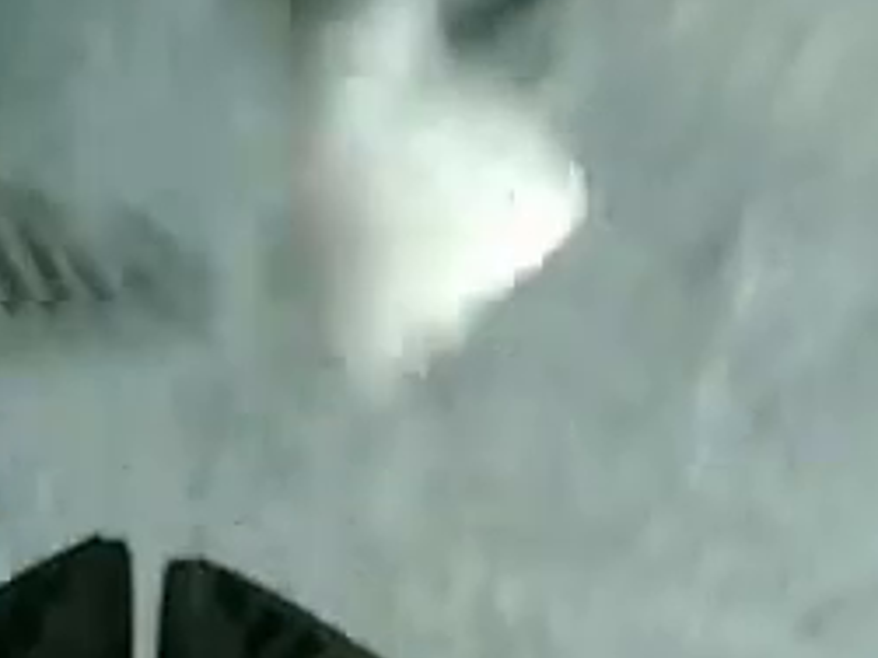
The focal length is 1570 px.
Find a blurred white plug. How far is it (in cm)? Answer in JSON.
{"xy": [428, 211], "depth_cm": 22.4}
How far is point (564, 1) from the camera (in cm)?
22.7
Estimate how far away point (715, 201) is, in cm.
22.6
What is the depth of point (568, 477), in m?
0.222
